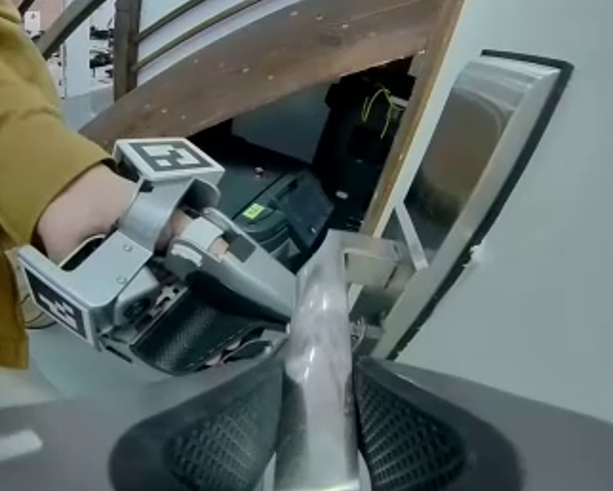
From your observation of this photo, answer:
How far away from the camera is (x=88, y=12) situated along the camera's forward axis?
522 mm

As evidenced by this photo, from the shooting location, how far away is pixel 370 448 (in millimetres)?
98

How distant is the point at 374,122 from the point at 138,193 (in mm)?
1037

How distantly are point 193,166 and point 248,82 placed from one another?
22.21 inches

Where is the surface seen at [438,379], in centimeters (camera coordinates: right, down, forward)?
(4.2, 4.4, 8.4)

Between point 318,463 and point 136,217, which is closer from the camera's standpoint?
point 318,463

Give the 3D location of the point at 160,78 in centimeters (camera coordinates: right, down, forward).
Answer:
(-40.1, -44.5, 66.6)

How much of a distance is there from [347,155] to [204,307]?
1036mm

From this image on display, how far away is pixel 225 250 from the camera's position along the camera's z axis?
7.22 inches

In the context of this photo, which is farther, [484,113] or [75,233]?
[75,233]

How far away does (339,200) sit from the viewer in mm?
1193

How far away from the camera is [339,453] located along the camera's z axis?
0.100 metres

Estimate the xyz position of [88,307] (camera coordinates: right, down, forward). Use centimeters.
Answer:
(-11.2, 3.3, 12.8)

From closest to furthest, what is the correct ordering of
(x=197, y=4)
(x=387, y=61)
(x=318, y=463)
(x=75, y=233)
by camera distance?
(x=318, y=463) < (x=75, y=233) < (x=387, y=61) < (x=197, y=4)

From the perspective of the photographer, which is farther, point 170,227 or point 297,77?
point 297,77

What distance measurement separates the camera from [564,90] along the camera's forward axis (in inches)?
2.98

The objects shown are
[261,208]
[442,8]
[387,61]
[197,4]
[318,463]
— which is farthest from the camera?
[197,4]

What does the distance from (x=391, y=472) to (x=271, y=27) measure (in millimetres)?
759

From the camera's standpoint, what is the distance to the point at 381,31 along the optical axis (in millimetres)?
522

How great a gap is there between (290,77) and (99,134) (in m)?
0.668

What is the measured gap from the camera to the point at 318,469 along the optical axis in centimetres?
9.8

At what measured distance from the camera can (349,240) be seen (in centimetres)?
15.8

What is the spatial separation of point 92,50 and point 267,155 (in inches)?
148.78
